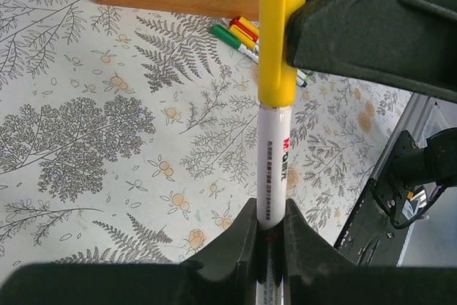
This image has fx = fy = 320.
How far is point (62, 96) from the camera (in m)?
0.279
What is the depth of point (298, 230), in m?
0.099
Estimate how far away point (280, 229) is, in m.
0.112
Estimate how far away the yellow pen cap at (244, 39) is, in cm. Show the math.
Actual span ≈ 3.9 cm
Endpoints: (230, 26), (253, 47)
Span in pixels = √((253 − 230)² + (47 − 26)²) = 31 px
Distance = focal length × actual span ÷ span in pixels = 320 × 3.9 ÷ 31 = 40.3 cm
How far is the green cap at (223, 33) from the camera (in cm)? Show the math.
Actual span ≈ 4.1 cm
Endpoints: (213, 26), (239, 45)
Span in pixels = √((239 − 213)² + (45 − 26)²) = 32 px
Distance = focal length × actual span ÷ span in pixels = 320 × 4.1 ÷ 32 = 41.0 cm
